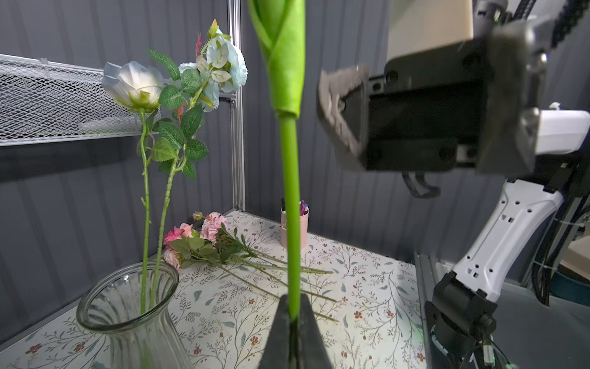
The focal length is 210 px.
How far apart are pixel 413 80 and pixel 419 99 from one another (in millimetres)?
11

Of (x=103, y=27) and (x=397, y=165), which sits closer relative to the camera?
(x=397, y=165)

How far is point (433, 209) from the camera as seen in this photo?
0.67 meters

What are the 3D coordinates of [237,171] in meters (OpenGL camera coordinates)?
(-0.250, 0.054, -0.909)

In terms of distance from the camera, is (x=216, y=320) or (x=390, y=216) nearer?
(x=216, y=320)

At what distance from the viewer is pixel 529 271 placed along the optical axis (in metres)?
0.59

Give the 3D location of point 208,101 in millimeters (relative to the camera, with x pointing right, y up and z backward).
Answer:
(-153, 138, -373)

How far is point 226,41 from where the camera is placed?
335mm

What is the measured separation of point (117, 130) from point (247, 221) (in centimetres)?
52.2

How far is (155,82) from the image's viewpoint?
313 millimetres

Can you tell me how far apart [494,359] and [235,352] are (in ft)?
1.66

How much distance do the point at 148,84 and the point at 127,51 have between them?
0.30m

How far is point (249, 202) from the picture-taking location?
3.143 ft

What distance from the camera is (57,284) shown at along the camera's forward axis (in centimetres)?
45.1

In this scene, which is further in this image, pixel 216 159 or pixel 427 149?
pixel 216 159

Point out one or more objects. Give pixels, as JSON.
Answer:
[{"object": "glass vase", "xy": [127, 290]}]

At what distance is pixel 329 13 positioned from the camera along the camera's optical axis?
25.11 inches

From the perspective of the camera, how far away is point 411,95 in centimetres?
12.5
